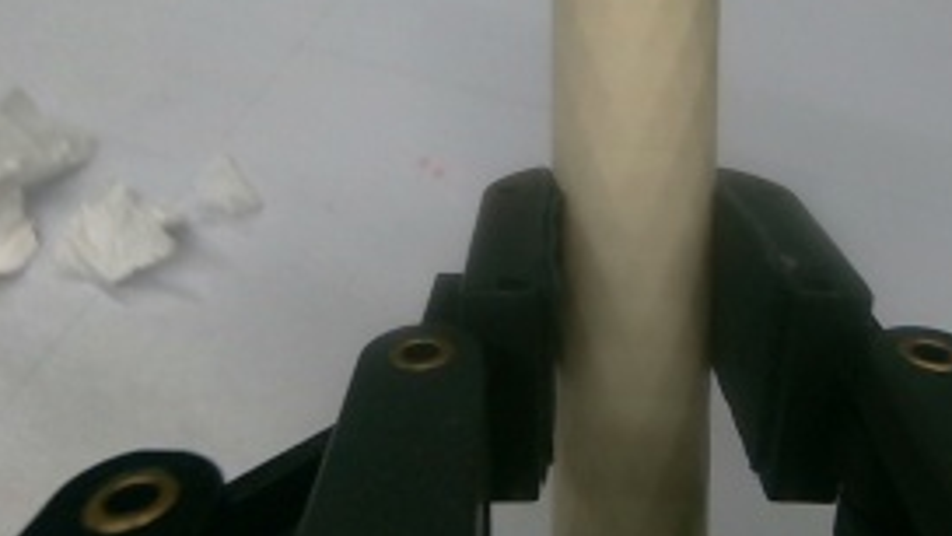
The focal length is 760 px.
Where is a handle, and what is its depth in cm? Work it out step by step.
Pixel: (635, 110)
Opposite edges: (568, 224), (708, 224)
Apparent size = 708 - 568 = 140 px
Actual size ≈ 1.7 cm
Depth = focal length × actual size / apparent size = 760 × 1.7 / 140 = 9.2 cm
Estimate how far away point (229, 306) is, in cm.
19.3
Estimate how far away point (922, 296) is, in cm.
19.7
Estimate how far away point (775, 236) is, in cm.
8.3
